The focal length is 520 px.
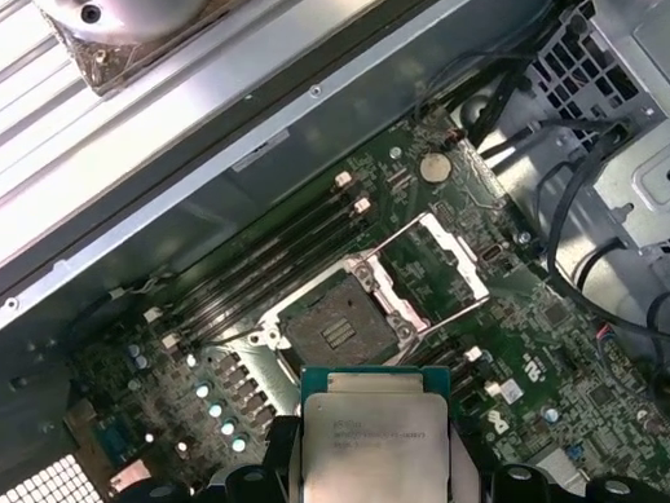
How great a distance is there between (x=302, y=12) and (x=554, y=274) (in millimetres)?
255

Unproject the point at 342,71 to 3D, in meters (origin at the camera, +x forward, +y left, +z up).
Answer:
(0.192, -0.003, 0.068)

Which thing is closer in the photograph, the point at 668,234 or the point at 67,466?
the point at 668,234

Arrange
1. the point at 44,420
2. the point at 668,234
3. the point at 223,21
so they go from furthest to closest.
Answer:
the point at 223,21 → the point at 44,420 → the point at 668,234

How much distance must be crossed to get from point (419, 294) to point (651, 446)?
0.176 m

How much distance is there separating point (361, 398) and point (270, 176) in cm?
15.8

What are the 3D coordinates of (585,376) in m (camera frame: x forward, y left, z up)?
(0.326, -0.161, -0.081)

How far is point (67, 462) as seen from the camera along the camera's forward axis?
0.293m

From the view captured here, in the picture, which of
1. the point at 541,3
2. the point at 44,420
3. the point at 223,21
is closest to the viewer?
the point at 44,420

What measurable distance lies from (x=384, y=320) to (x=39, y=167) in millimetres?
273

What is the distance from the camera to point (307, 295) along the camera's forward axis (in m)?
0.334

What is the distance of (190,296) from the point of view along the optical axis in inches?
13.28

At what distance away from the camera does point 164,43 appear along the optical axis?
36.4 centimetres

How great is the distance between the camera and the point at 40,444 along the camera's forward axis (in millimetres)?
272

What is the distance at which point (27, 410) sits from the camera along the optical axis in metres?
0.258

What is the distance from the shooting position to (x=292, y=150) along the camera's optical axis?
10.34 inches

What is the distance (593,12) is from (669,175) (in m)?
0.094

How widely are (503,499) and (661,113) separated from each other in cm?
23.5

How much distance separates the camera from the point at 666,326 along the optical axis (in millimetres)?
340

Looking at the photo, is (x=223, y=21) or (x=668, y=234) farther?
(x=223, y=21)

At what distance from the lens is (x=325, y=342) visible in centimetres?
33.1

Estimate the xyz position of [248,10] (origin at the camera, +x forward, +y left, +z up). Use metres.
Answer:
(0.374, 0.063, 0.177)

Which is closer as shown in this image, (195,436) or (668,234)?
(668,234)
